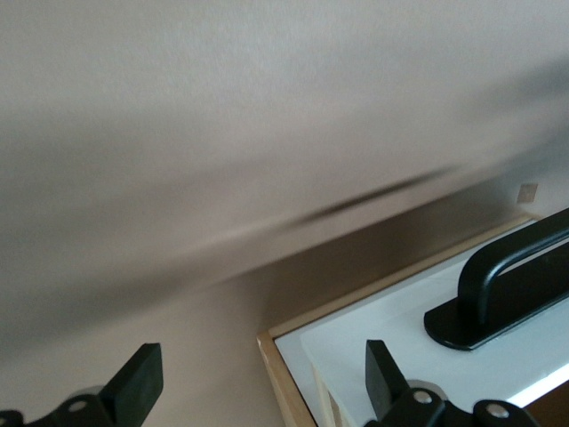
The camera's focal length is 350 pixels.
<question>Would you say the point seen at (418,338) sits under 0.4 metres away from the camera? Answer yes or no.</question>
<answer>Yes.</answer>
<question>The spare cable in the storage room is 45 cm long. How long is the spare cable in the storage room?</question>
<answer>The spare cable is 45 cm long.</answer>
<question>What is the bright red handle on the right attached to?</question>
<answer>The handle is black, on a white surface.</answer>
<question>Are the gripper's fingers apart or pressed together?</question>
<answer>The gripper's fingers are apart.</answer>
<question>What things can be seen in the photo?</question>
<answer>Black gripper fingers, a black handle, a white surface with a wooden edge, a pale beige surface.</answer>
